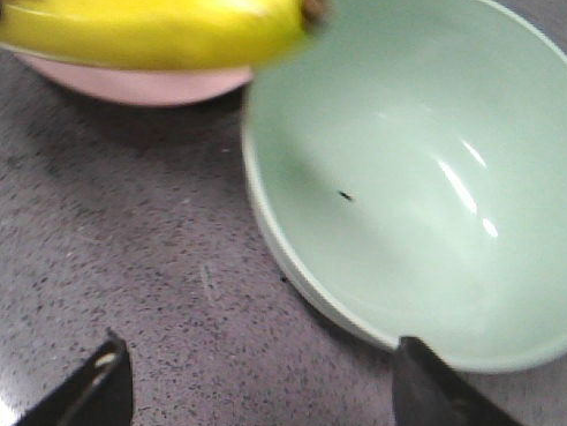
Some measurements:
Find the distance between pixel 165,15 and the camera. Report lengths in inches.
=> 7.7in
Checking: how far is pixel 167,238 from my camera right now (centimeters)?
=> 32.0cm
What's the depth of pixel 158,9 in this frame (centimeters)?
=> 19.6cm
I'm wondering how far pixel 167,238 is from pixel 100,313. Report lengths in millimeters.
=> 55mm
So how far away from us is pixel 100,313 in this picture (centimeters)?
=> 29.7cm
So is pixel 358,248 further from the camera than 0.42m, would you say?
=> No
